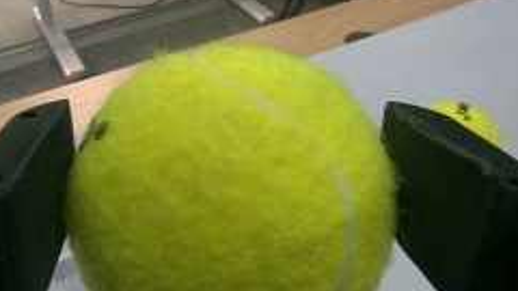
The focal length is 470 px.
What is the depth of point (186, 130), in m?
0.085
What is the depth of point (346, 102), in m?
0.095
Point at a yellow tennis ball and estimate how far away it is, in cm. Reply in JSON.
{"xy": [229, 212], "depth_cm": 8.2}
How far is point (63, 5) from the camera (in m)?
1.976
